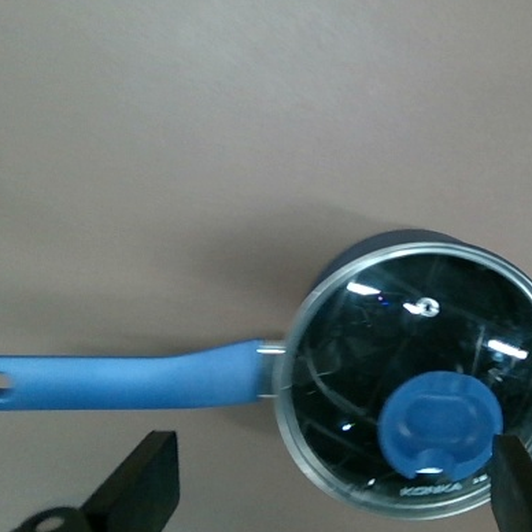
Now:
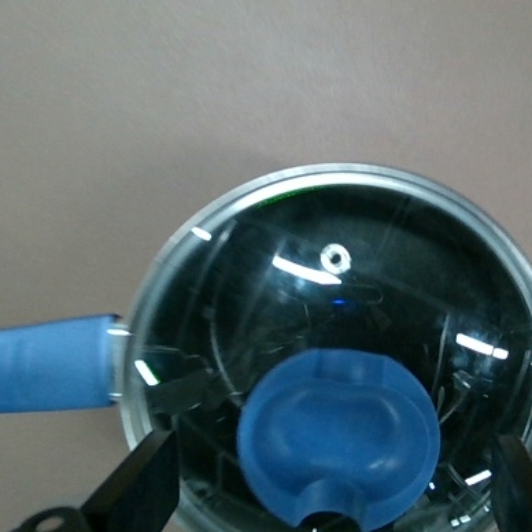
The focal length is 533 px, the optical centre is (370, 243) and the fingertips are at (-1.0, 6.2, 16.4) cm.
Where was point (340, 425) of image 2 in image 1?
[440, 418]
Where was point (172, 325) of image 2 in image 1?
[316, 349]
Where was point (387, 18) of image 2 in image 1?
[439, 107]
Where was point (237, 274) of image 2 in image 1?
[356, 317]
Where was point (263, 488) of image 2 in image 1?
[393, 456]
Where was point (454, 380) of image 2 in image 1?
[489, 375]
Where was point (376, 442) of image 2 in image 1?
[461, 427]
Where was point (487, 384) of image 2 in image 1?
[513, 379]
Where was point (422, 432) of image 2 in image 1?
[490, 421]
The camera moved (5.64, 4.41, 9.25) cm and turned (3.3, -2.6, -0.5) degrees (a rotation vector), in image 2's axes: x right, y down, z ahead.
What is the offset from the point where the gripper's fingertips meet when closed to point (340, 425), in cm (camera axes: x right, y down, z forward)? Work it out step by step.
Same point in image 1: (440, 418)
Lens distortion: small
Corrected for the turn = (440, 418) rotated by (-3.3, 2.6, 0.5) degrees = (465, 455)
Disparity in x = 465 − 340 = 125 px
Pixels from centre = 465 − 370 = 95 px
Depth = (focal length × move right − pixels from centre × move ahead) / disparity = (533 × 5.64 − 95 × 9.25) / 125 = (3006.12 − 878.75) / 125 = 2127.37 / 125 = 17.0 cm
Right of the camera = (x − centre x) × depth / focal length = (340 − 370) × 17.0 / 533 = -1.0 cm
Down from the camera = (y − centre y) × depth / focal length = (425 − 243) × 17.0 / 533 = 5.8 cm
Offset = (right, down, depth) − fingertips = (-1.0, 5.8, 17.0) − (-1.0, 6.2, 16.4) = (0.0, -0.4, 0.6) cm
Would closing now pinch that exact spot? maybe
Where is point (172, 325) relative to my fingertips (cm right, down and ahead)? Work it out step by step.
Same point in image 1: (316, 349)
Lens distortion: small
Corrected for the turn = (316, 349) rotated by (-3.3, 2.6, 0.5) degrees = (339, 380)
Disparity in x = 339 − 172 = 167 px
Pixels from centre = 339 − 370 = -31 px
Depth = (focal length × move right − pixels from centre × move ahead) / disparity = (533 × 5.64 − (-31) × 9.25) / 167 = (3006.12 − (-286.75)) / 167 = 3292.87 / 167 = 19.7 cm
Right of the camera = (x − centre x) × depth / focal length = (172 − 370) × 19.7 / 533 = -7.3 cm
Down from the camera = (y − centre y) × depth / focal length = (325 − 243) × 19.7 / 533 = 3.0 cm
Offset = (right, down, depth) − fingertips = (-7.3, 3.0, 19.7) − (-1.0, 6.2, 16.4) = (-6.3, -3.2, 3.3) cm
Would closing now pinch that exact spot? no
